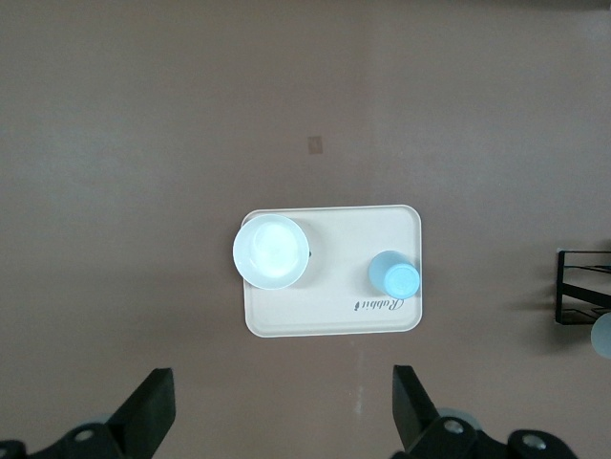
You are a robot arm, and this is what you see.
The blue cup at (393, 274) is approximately 0.059 m in width.
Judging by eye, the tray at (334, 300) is 0.642 m from the camera.
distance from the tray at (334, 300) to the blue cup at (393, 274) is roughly 0.134 m
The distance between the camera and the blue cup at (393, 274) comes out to 0.551 m.
